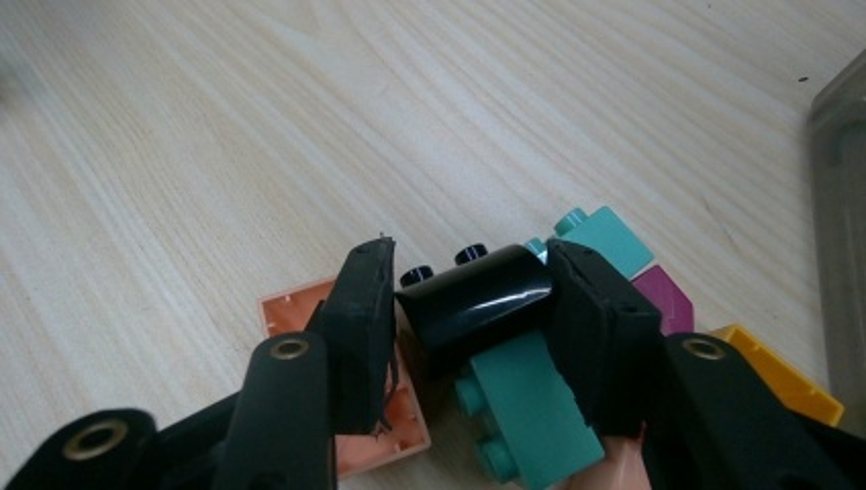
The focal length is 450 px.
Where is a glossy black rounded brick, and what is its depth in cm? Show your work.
Position in the image: (476, 305)
Opposite edges: (418, 334), (548, 276)
Apparent size = √((548 - 418)² + (334 - 276)²) = 142 px
Physical size ≈ 2.7 cm
Depth = focal length × physical size / apparent size = 450 × 2.7 / 142 = 8.6 cm
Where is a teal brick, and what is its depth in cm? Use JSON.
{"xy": [532, 415], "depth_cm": 9.6}
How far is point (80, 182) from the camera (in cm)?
15.2
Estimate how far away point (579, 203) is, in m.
0.156
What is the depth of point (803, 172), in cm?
16.5
